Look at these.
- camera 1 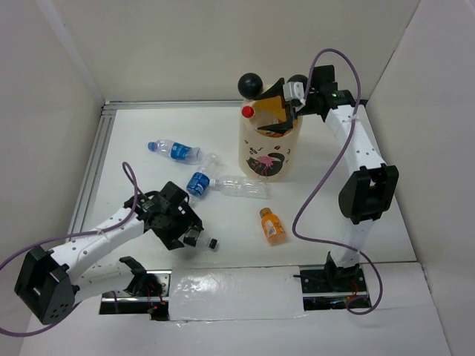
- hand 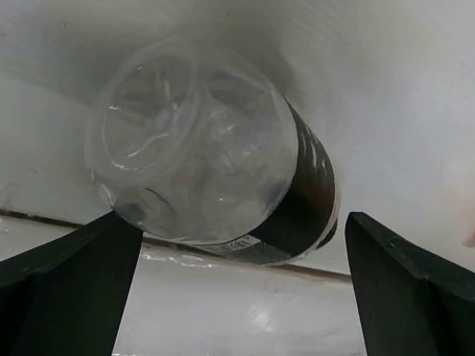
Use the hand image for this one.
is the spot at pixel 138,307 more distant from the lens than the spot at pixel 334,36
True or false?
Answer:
True.
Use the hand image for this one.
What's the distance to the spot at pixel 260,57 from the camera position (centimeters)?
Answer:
Around 16.0 cm.
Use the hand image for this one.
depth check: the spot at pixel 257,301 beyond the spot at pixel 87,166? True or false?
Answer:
True.
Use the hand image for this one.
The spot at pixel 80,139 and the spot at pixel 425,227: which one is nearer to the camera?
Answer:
The spot at pixel 80,139.
